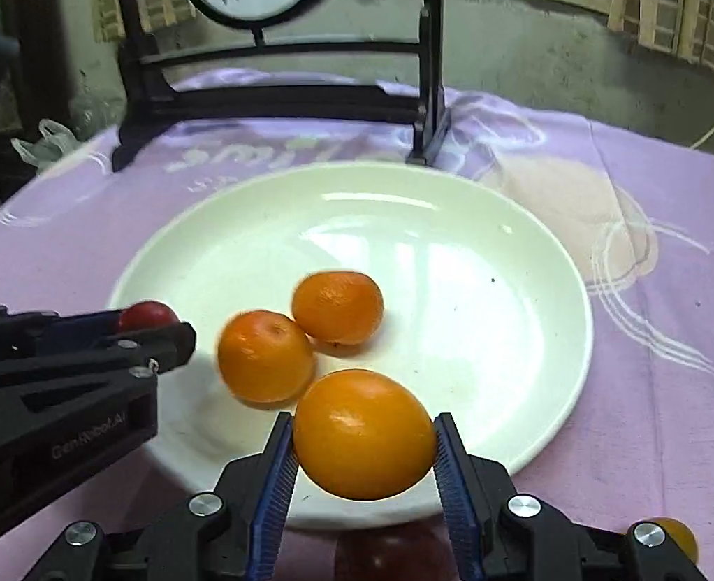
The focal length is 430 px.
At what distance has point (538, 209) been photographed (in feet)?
0.981

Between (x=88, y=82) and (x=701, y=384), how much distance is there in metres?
1.731

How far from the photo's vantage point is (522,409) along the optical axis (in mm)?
171

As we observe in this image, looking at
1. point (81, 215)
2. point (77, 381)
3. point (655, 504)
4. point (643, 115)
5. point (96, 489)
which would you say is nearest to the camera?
point (77, 381)

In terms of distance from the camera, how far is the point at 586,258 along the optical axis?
25.9 cm

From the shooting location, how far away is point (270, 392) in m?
0.177

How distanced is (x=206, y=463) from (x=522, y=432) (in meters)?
0.127

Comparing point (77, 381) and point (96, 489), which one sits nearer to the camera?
point (77, 381)

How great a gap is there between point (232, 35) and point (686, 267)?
3.747ft

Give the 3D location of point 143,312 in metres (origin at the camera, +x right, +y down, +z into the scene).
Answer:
(-0.089, 0.008, 0.164)

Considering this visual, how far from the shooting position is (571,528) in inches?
2.47

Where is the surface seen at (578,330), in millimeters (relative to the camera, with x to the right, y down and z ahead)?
(105, 18, 185)

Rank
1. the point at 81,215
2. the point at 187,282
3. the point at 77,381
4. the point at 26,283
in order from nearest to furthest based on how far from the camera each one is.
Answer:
the point at 77,381, the point at 187,282, the point at 26,283, the point at 81,215

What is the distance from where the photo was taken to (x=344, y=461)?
0.096 metres

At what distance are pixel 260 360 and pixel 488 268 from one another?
6.00 inches

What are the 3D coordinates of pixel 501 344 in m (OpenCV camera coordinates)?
(0.075, 0.027, 0.213)

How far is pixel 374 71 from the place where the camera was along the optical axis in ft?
3.146

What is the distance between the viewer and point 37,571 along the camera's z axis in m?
0.046

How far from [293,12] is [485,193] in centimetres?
23.2

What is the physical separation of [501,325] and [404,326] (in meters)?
0.054

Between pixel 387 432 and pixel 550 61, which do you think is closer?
pixel 387 432

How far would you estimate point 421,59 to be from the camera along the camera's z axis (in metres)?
0.324

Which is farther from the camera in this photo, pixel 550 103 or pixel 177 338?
pixel 550 103
